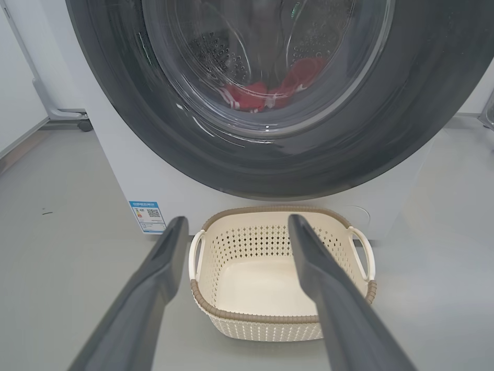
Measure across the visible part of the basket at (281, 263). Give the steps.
Actual span ≈ 23.9 cm
Edges: (280, 207), (284, 341)
Apparent span = √((284 − 280)² + (341 − 207)²) = 134 px
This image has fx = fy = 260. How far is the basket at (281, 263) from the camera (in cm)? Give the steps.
Depth = focal length × actual span / apparent span = 260 × 23.9 / 134 = 46.4 cm
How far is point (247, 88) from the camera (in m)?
0.422
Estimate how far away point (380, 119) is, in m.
0.345
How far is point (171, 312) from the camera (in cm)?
47.7
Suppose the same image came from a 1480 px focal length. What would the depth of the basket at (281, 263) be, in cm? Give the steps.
Depth = focal length × actual span / apparent span = 1480 × 23.9 / 134 = 264.0 cm
